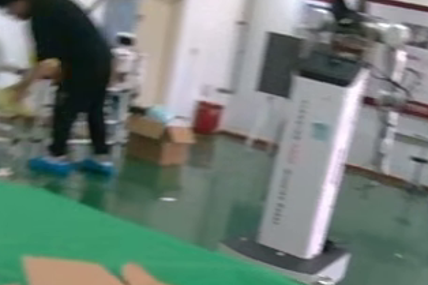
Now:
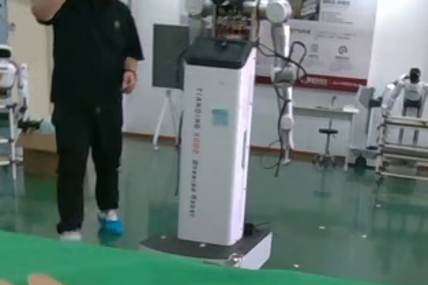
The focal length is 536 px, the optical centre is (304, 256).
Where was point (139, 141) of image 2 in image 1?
[234, 141]
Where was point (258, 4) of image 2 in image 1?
[376, 26]
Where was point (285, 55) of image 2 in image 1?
[395, 80]
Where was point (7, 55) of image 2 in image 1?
[129, 43]
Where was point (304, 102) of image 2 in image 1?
[401, 128]
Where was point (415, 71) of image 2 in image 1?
out of view
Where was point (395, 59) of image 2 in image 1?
out of view
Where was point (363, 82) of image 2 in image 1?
out of view
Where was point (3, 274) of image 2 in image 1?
[99, 257]
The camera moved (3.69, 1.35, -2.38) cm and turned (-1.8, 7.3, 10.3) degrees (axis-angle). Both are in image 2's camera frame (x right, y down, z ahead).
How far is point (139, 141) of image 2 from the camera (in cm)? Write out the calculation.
Match in image 1: (234, 141)
Lens distortion: small
Corrected for the turn = (234, 141) rotated by (1.8, -7.3, -10.3) degrees = (141, 141)
Parallax in x = 141 - 139 = 2 px, too small to triangulate
Depth by eye ≈ 734.7 cm
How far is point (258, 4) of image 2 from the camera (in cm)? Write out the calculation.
Match in image 1: (376, 26)
Lens distortion: small
Corrected for the turn = (376, 26) rotated by (1.8, -7.3, -10.3) degrees = (264, 4)
Parallax in x = 264 - 258 = 6 px, too small to triangulate
Depth by eye ≈ 257.3 cm
